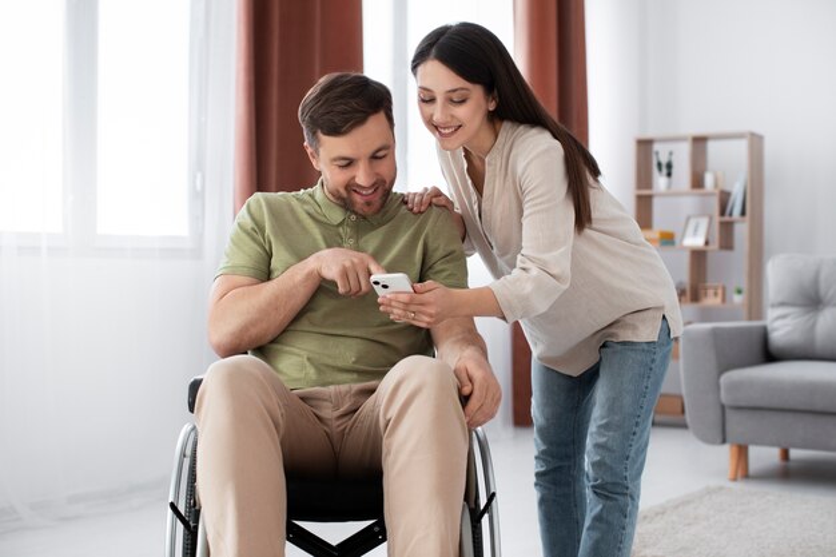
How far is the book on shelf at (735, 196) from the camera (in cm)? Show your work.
Edge pixels: (742, 174), (733, 217)
True size ≈ 22.3 cm
Size in pixels = sqrt((742 - 733)^2 + (217 - 174)^2) = 44 px
Focal length ≈ 1070 px
Distance = focal length * true size / size in pixels = 1070 * 22.3 / 44 = 542.3 cm
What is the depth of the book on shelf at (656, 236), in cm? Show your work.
Edge pixels: (644, 236), (675, 236)
True size ≈ 15.9 cm
Size in pixels = 675 - 644 = 31 px
Distance = focal length * true size / size in pixels = 1070 * 15.9 / 31 = 548.8 cm
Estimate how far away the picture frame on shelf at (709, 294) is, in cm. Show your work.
Edge pixels: (698, 294), (725, 294)
True size ≈ 14.2 cm
Size in pixels = 725 - 698 = 27 px
Distance = focal length * true size / size in pixels = 1070 * 14.2 / 27 = 562.7 cm
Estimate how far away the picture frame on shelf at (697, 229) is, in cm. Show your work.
Edge pixels: (695, 215), (695, 248)
True size ≈ 16.8 cm
Size in pixels = 248 - 215 = 33 px
Distance = focal length * true size / size in pixels = 1070 * 16.8 / 33 = 544.7 cm
